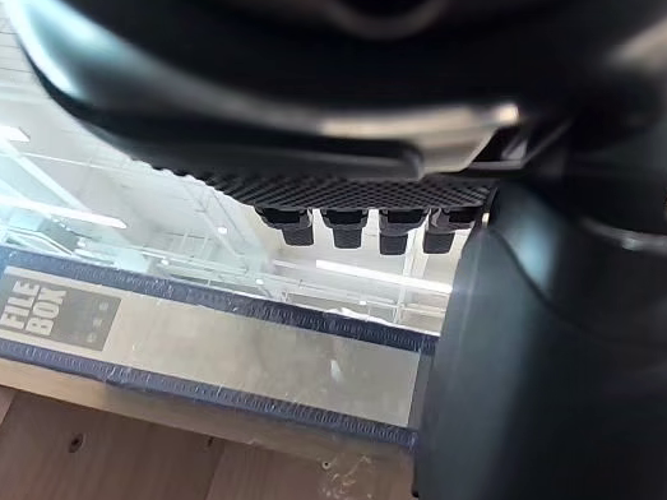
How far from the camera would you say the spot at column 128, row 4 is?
That's 1.7 inches.
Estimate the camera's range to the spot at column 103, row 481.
I'd estimate 10.0 inches.
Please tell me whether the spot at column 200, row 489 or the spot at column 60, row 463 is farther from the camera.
The spot at column 200, row 489 is the farther one.
